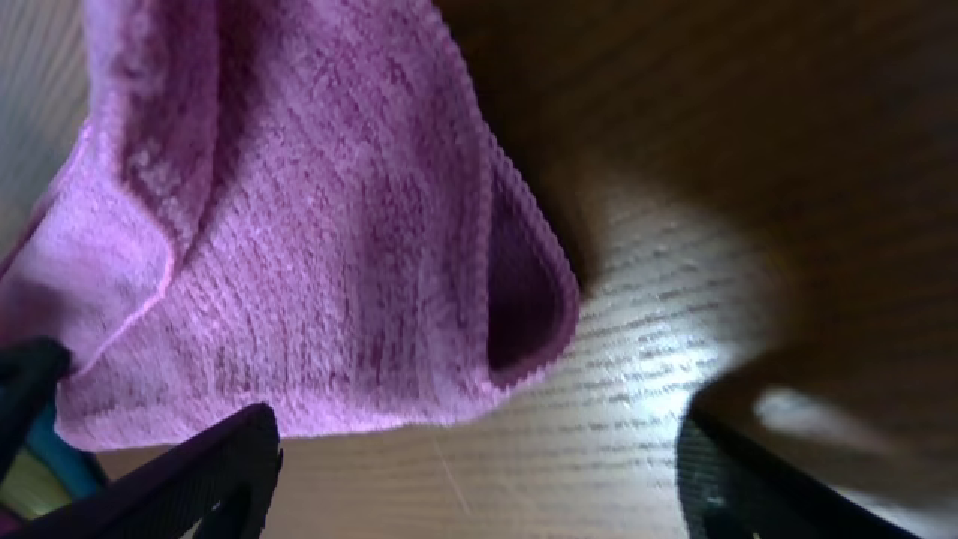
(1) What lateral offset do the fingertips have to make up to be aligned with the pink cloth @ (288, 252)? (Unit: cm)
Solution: 4.9 centimetres left.
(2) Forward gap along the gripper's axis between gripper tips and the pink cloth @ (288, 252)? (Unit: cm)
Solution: 4.5 centimetres.
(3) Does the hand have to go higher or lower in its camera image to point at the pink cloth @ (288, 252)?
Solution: Up.
